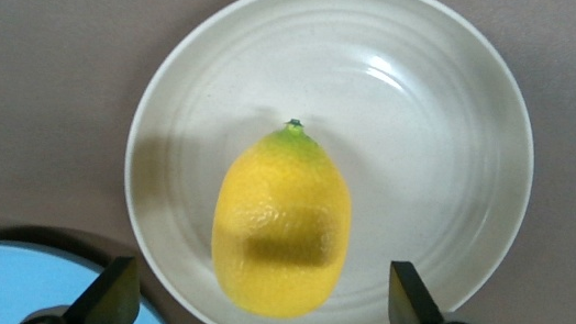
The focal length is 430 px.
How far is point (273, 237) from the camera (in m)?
0.172
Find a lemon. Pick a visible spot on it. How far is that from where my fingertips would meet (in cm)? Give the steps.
Where the fingertips would meet: pixel (264, 281), depth ≈ 16.4 cm
Lemon: pixel (281, 222), depth ≈ 17.2 cm
Ahead = object depth - fingertip depth = 17.2 - 16.4 = 0.8 cm
Right of the fingertips ≈ 0.6 cm
Down from the fingertips ≈ -2.1 cm
Straight-line distance = √(ahead² + right² + down²) = √(0.8² + 0.6² + (-2.1)²) = 2.3 cm
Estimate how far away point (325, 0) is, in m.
0.189
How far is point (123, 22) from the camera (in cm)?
20.5
